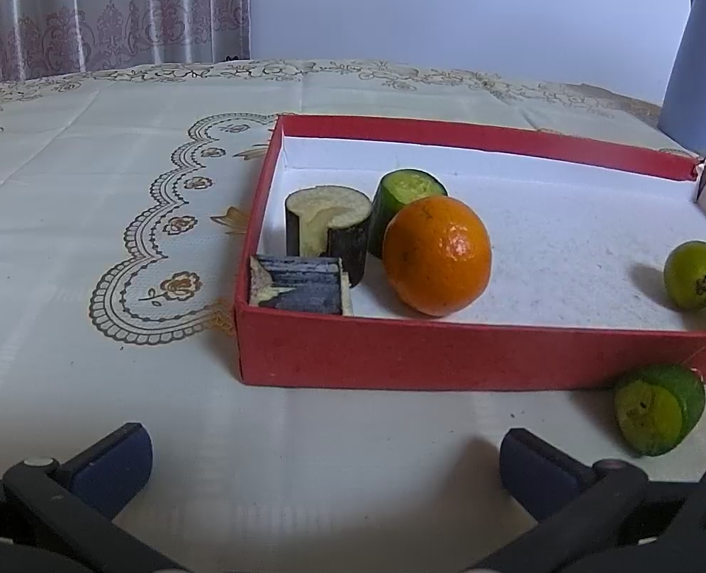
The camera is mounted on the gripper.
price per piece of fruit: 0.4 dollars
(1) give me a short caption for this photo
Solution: a gripper faces a shallow red box of fruit and cut vegetables on a floral tablecloth.
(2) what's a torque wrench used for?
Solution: it's used to tighten bolts or nuts to a specific torque so they're not too loose or too tight.
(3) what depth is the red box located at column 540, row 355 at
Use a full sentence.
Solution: Measured from the camera, the red box located at column 540, row 355 is 16.5 centimeters away.
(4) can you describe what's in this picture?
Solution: a shallow red box with a white inside sits on a table covered by a pale cloth with brown floral patterns. in the box there's an orange fruit, a small green fruit and some cut vegetable pieces with dark or green skin, and another green cut piece lies just outside it. two dark gripper fingers show at the bottom, with a patterned curtain and a plain wall behind.
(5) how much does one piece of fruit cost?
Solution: each piece of fruit costs 0.4 dollars.
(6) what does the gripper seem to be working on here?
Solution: probably sorting produce into or out of a box
